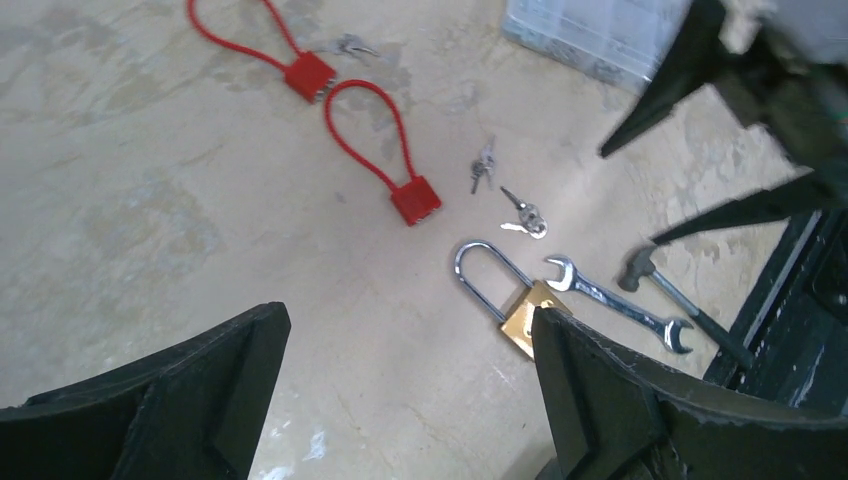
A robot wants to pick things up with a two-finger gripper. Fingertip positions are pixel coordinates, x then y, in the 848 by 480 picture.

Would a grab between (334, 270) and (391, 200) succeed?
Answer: No

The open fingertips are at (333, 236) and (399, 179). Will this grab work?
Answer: No

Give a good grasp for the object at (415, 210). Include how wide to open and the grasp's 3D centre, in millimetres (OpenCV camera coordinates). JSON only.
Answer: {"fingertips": [[379, 208], [428, 173]], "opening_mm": 54, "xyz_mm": [-23, -45, 370]}

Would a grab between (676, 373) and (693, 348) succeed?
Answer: No

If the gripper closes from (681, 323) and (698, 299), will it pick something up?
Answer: Yes

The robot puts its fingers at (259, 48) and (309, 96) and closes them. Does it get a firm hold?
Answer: No

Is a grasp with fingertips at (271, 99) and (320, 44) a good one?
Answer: Yes

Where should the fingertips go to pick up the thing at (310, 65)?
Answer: [[285, 105], [319, 50]]

